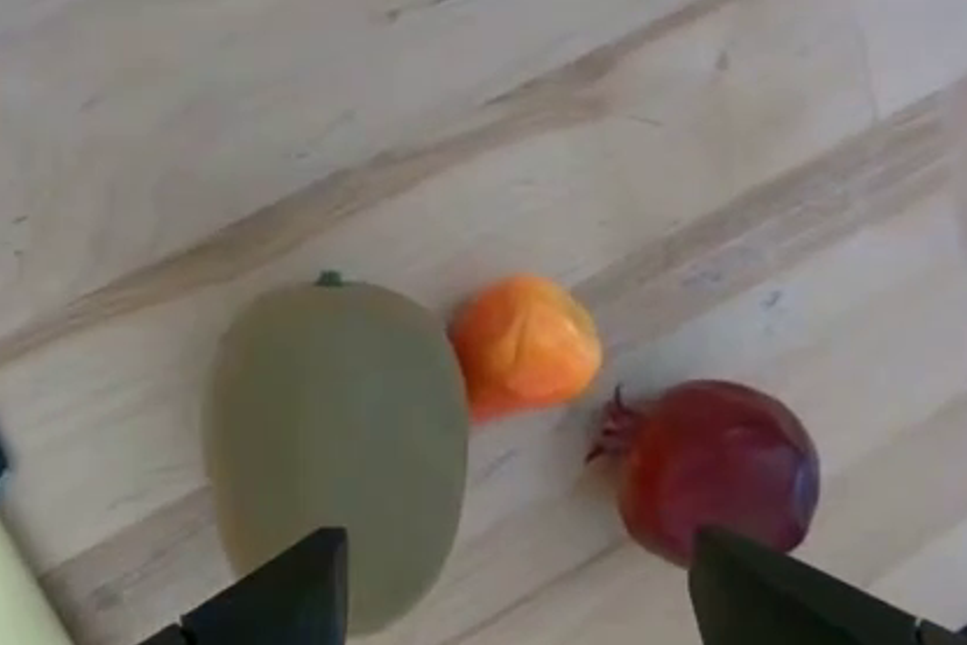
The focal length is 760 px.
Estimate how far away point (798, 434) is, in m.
0.17
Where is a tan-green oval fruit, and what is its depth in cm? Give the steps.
Location: (334, 413)
Opposite edges: (203, 429), (464, 475)
Apparent size = √((464 - 203)² + (475 - 429)²) = 265 px
True size ≈ 4.9 cm
Distance = focal length · true size / apparent size = 760 · 4.9 / 265 = 14.1 cm
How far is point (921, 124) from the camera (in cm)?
20.6
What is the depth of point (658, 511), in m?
0.17
